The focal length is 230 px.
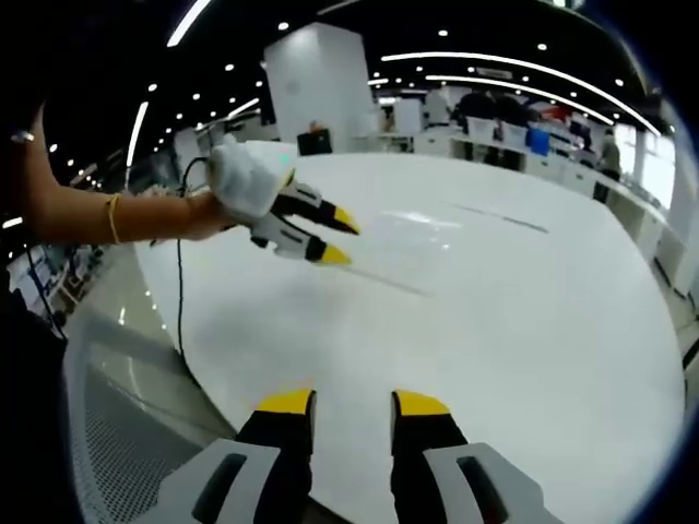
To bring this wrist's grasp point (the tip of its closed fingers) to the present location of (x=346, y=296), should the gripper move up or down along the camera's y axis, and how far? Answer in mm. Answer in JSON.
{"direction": "up", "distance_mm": 34}

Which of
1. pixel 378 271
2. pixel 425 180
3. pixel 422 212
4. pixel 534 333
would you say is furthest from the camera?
pixel 425 180

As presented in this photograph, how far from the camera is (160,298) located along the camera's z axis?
0.367 m

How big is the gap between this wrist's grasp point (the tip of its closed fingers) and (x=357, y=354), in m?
0.111

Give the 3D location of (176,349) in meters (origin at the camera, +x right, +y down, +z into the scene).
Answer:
(-0.261, 0.104, 0.262)

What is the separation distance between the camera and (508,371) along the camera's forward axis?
0.605ft

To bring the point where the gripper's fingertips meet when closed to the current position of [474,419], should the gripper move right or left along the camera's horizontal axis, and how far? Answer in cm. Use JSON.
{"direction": "right", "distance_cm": 10.0}

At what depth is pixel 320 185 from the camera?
73.6cm

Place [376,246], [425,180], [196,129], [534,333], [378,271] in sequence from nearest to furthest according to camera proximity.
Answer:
[534,333] < [378,271] < [376,246] < [425,180] < [196,129]

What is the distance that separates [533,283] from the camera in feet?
0.879

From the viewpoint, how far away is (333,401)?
0.648 ft

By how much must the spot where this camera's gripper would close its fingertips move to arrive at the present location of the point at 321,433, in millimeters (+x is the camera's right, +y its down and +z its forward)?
(-37, 82, 45)

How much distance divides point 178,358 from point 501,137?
113.57 inches

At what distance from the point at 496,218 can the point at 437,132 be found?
2374mm

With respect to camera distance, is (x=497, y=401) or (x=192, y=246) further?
(x=192, y=246)

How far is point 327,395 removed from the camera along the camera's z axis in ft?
0.665

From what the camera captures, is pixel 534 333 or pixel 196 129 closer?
pixel 534 333

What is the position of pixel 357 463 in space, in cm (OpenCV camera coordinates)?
(0.6, 15.2, 14.8)

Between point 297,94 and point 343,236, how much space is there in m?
2.822

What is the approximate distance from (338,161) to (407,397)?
1188mm

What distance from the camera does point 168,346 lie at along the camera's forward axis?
0.263m

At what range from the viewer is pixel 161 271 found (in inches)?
18.24

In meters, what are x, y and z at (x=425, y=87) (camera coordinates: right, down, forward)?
(1.405, -3.623, 3.041)

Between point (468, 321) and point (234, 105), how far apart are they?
20.040 feet

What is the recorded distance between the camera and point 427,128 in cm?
234.6

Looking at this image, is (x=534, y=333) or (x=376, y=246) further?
(x=376, y=246)

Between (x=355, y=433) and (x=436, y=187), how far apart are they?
24.98 inches
